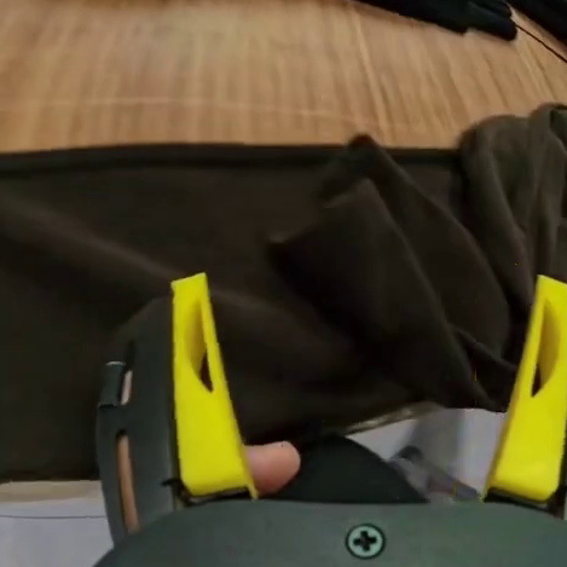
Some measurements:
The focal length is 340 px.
The camera is separated from the spot at [230, 48] by thirty-four centimetres.
In this image, the depth of the spot at [354, 33] is roughly forty-one centimetres.
Of the two, the spot at [70, 158] and the spot at [441, 481], the farther is the spot at [441, 481].
Relative to the camera, the spot at [298, 267] sits at a depth of twenty-eight centimetres.
The range from the camera to the spot at [545, 114] is forty-four centimetres.
Taking depth into account, the spot at [545, 114] and the spot at [230, 48] are fifty-four centimetres apart.
The spot at [547, 175] appears at a camera distance of thirty-eight centimetres.
